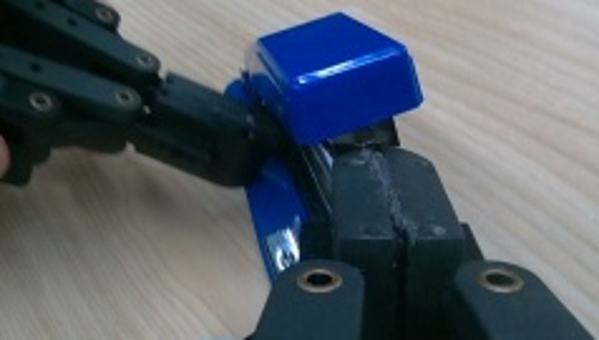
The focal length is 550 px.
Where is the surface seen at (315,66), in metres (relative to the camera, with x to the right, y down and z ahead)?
(0.004, -0.026, 0.137)

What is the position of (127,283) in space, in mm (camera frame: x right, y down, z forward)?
(-55, 37, 180)

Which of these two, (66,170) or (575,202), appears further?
(66,170)

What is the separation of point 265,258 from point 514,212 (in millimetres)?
80

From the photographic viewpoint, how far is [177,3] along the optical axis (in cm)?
29.4

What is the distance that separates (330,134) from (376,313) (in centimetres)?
7.0

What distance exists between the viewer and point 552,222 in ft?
0.543

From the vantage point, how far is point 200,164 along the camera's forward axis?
0.164 metres

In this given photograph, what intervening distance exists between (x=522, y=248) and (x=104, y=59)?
13.5cm

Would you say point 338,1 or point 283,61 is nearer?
point 283,61

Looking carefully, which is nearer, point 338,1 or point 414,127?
point 414,127

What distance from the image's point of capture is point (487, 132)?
19.5cm

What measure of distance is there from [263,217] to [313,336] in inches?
4.45

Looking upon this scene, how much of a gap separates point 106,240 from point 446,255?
0.146m

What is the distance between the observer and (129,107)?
0.491 feet

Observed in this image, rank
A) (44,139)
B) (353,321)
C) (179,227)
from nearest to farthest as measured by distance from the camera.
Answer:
1. (353,321)
2. (44,139)
3. (179,227)

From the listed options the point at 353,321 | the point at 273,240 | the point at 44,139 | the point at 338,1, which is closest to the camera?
the point at 353,321

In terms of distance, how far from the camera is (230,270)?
17.6 centimetres

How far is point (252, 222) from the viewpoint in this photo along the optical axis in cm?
18.7

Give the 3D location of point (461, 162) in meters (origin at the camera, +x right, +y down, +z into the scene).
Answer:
(0.057, -0.003, 0.187)

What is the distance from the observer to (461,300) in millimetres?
69

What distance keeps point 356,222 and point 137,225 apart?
0.132 metres

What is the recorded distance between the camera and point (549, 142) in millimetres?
186
